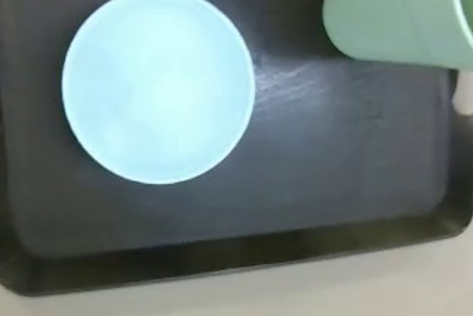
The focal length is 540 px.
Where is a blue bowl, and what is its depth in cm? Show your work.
Position in the image: (157, 67)
Edge pixels: (63, 86), (254, 86)
Apparent size = 254 - 63 = 191 px
Real size ≈ 13.2 cm
Depth = focal length * real size / apparent size = 540 * 13.2 / 191 = 37.3 cm
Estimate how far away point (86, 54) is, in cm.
33.7
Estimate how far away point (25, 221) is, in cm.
35.9
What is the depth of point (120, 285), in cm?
37.5
